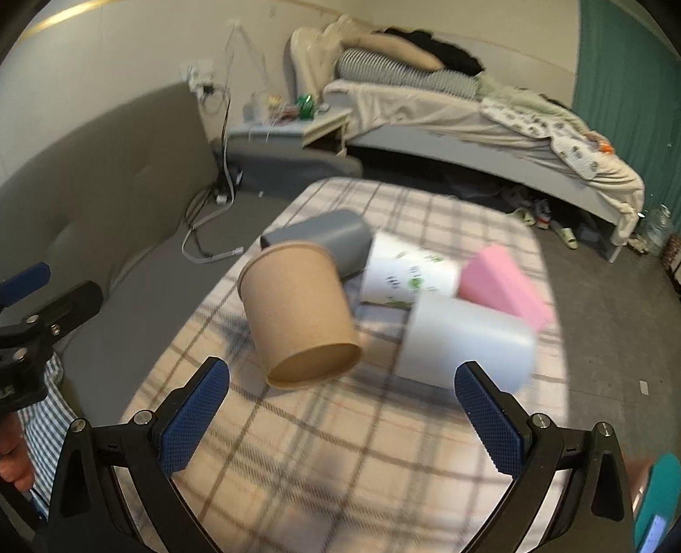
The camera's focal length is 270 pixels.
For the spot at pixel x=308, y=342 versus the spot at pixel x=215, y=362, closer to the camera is the spot at pixel x=215, y=362.
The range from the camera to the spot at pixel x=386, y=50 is 1157 mm.
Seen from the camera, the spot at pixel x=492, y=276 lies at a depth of 218 mm.
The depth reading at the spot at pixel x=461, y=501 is 131 mm.
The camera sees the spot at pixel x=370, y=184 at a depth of 458 mm.
